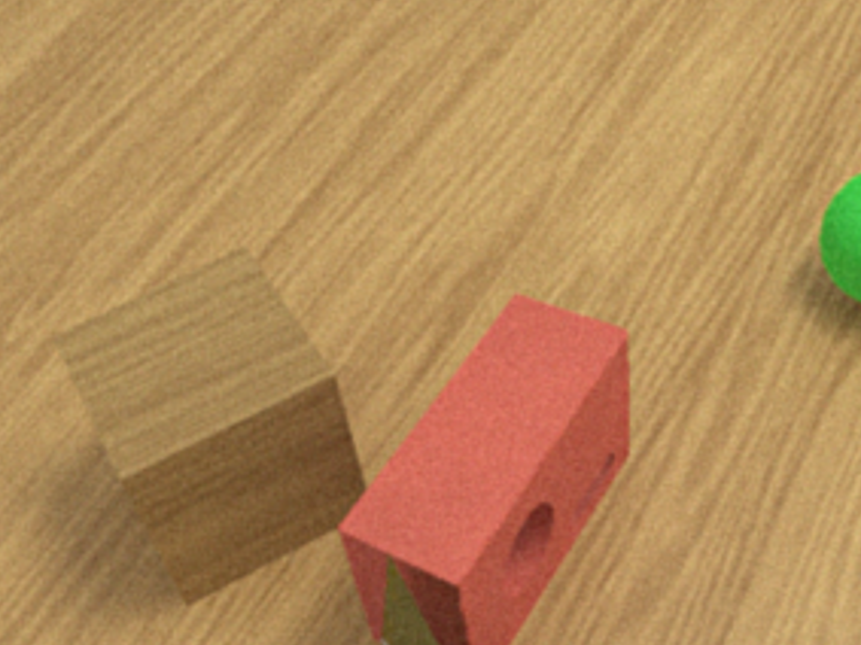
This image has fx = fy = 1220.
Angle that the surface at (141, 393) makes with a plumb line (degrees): 90 degrees
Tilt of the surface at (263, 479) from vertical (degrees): 0 degrees
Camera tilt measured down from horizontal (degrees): 45 degrees
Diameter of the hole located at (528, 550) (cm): 2.6 cm
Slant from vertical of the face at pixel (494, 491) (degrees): 89 degrees
